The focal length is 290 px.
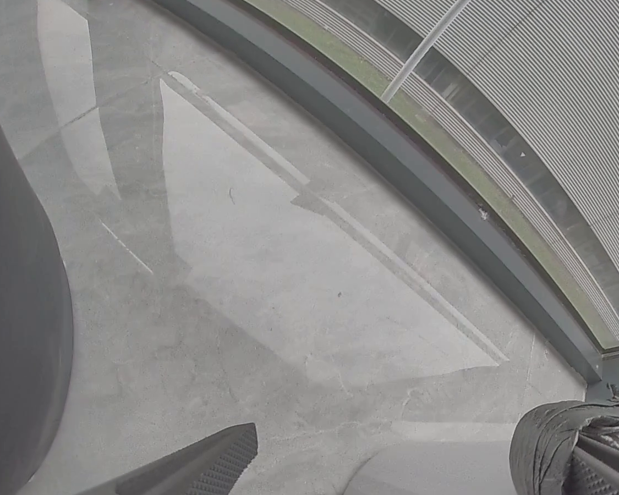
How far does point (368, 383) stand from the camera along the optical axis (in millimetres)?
298

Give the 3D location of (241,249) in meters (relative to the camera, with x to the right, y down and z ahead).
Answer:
(-0.075, 0.002, 0.324)

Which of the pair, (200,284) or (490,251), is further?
(490,251)

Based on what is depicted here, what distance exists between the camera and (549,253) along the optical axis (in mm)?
401

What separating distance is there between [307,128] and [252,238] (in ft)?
0.68

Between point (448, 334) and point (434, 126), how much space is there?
328 millimetres

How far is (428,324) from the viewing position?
358mm

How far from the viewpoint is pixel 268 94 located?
441 millimetres

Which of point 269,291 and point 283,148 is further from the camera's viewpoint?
point 283,148

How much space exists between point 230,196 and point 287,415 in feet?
0.82

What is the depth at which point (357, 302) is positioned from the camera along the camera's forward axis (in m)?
0.34

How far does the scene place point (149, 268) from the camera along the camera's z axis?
0.28m

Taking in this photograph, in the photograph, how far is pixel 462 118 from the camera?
38.0 cm

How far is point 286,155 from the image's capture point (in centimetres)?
40.0

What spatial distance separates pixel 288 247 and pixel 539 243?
43.5cm

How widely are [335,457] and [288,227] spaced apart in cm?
26.6

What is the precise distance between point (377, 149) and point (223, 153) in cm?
22.0

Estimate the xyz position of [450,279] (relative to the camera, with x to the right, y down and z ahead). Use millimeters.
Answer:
(217, 48, 405)

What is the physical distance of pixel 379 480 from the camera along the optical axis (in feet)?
0.68

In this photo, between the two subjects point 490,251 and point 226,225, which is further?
point 490,251

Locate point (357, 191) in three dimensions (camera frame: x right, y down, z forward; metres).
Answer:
(0.069, -0.084, 0.417)
